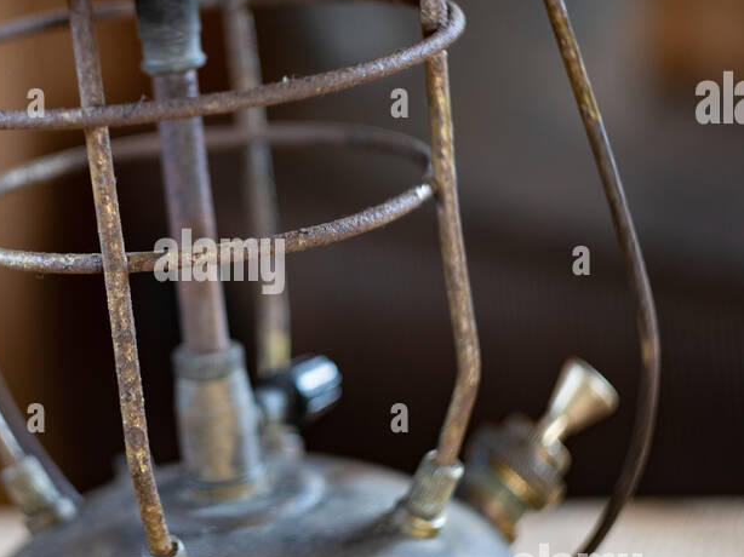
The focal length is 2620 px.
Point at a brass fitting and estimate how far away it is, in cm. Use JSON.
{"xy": [533, 451], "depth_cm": 69.9}
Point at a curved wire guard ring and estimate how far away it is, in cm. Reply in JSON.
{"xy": [175, 107], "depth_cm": 57.1}
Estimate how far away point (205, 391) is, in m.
0.662
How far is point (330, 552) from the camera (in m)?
0.635
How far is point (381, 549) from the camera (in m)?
0.638
